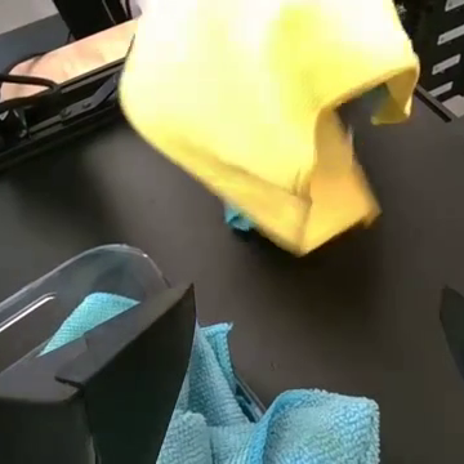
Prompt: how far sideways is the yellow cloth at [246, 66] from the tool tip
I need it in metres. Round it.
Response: 0.03 left

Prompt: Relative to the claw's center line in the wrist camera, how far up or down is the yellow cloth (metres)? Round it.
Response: 0.06 up

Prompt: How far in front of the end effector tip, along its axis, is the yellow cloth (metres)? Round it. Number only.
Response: 0.12

